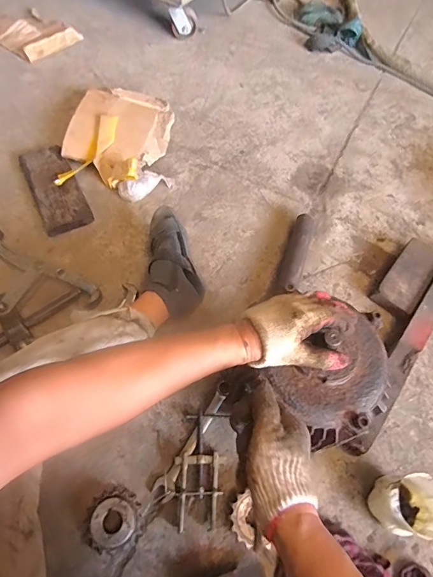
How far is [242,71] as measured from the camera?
4.507 feet

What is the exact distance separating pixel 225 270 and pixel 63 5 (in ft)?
4.759

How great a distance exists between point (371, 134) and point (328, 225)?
451 millimetres

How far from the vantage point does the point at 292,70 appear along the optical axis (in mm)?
1406

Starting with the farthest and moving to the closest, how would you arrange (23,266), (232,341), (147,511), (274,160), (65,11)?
(65,11) > (274,160) > (23,266) > (147,511) > (232,341)

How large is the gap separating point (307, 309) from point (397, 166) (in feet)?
3.078

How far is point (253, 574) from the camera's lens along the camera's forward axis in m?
0.600

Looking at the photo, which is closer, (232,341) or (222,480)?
(232,341)

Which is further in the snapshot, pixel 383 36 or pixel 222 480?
pixel 383 36

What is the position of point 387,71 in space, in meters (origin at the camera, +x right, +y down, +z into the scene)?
(0.661, -0.838, 1.436)

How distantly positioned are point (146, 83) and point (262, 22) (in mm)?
648

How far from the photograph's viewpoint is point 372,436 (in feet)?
2.325

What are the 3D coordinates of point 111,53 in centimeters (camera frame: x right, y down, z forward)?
(-39.3, -88.1, 139.5)

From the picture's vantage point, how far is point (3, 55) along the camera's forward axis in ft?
4.385

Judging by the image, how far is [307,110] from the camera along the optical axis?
1280mm

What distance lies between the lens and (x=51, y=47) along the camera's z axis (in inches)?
53.70

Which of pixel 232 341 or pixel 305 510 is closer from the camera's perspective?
pixel 305 510

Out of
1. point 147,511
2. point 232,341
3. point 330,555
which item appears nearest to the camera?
point 330,555

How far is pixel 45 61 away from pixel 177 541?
5.102ft

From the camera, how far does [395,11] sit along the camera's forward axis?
1.752 m

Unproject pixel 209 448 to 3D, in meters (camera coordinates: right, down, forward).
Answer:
(-0.014, 0.309, 0.720)

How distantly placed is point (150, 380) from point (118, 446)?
0.399 m

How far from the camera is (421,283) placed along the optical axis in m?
0.902
